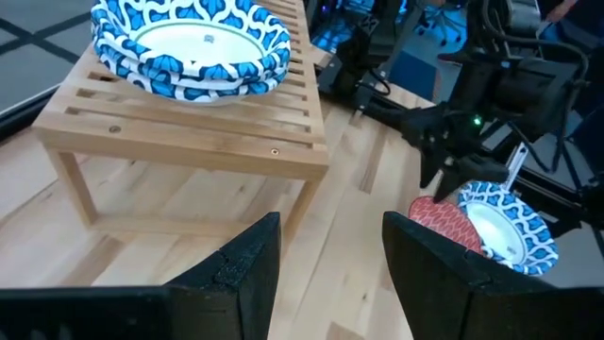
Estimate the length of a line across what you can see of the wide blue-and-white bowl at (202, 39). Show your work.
Actual size: about 16.6 cm
Edge pixels: (102, 40), (289, 40)
Apparent size = 289 - 102 = 187 px
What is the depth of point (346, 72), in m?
0.646
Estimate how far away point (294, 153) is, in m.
0.310
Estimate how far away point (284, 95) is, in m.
0.368
